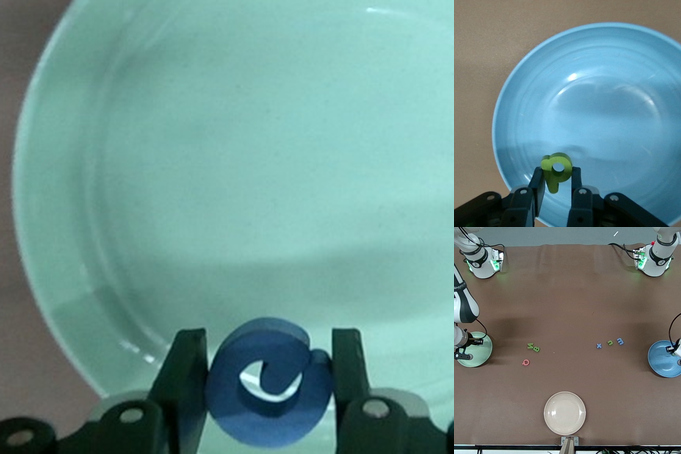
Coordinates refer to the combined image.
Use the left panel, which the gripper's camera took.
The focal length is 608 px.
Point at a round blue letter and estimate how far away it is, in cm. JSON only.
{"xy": [270, 425], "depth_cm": 15.0}
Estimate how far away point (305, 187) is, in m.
0.19
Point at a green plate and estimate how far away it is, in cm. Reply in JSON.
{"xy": [383, 122], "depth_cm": 18.5}
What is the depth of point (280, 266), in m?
0.20
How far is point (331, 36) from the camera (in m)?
0.18
